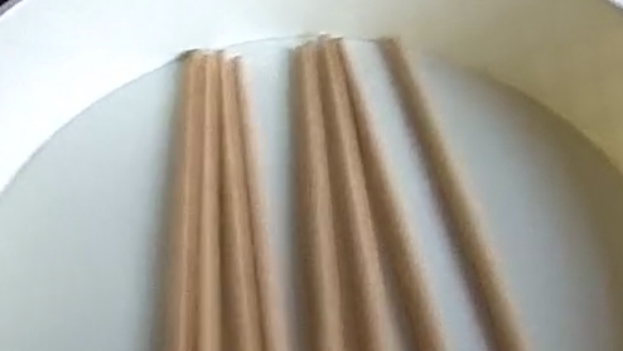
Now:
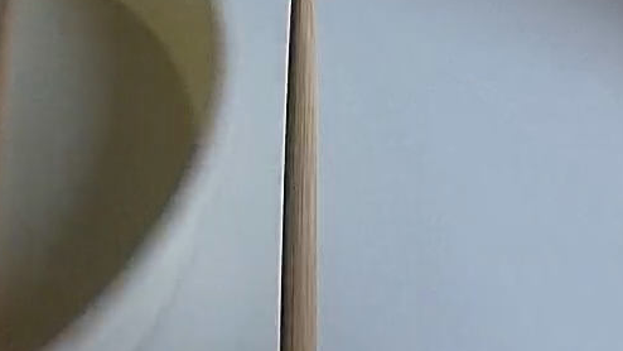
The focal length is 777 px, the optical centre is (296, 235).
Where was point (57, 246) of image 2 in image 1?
out of view
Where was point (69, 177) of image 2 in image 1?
[584, 319]
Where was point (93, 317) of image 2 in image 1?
out of view
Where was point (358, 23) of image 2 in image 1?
out of view
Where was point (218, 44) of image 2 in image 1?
out of view
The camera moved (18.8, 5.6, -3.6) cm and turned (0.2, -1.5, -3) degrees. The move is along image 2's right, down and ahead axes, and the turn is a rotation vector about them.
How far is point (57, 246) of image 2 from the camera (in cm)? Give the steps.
In image 1: out of view, so can't triangulate
Estimated depth ≈ 26.6 cm
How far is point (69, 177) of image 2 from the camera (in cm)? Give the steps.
In image 1: (584, 319)
Lens distortion: too large to triangulate
Estimated depth ≈ 28.2 cm
